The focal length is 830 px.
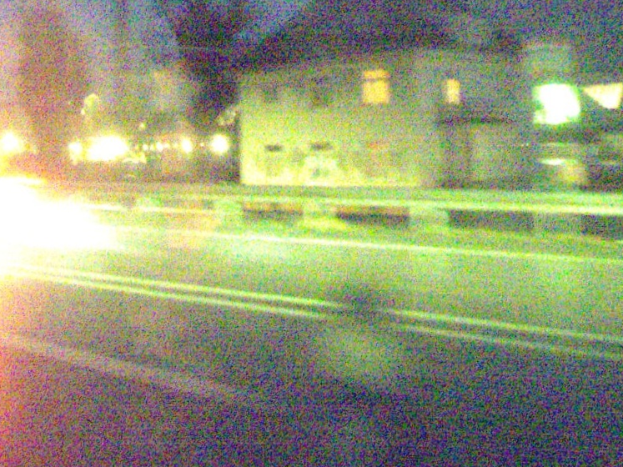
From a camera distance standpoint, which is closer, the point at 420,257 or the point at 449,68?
the point at 420,257

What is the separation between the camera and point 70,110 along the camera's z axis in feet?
236

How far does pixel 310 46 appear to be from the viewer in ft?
148

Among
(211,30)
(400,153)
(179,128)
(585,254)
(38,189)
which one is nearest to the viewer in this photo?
(585,254)

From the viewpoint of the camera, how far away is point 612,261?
36.9 ft

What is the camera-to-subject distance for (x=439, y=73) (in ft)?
139

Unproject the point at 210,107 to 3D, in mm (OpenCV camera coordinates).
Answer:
(-8381, -10209, 68502)

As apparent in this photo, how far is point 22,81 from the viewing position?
216ft

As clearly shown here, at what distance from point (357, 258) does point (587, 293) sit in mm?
3442

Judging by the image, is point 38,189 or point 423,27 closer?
point 38,189

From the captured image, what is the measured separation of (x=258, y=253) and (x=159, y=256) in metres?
1.40

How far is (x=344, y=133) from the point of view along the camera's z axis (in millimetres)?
43861

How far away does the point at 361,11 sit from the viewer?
4506 cm

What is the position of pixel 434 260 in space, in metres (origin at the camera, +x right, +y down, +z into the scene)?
(1.59, 0.32, 11.22)

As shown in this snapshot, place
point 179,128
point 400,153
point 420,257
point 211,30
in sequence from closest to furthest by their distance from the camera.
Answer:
1. point 420,257
2. point 400,153
3. point 179,128
4. point 211,30

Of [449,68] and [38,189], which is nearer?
[38,189]

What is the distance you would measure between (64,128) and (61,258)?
200 feet

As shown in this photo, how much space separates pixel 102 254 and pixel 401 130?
101 ft

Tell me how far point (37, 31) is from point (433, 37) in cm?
3743

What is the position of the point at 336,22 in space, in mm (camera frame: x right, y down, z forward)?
(1391, -11282, 45328)

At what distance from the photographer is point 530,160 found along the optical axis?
165 feet

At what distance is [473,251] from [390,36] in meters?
30.5

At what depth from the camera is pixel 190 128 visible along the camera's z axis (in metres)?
68.5
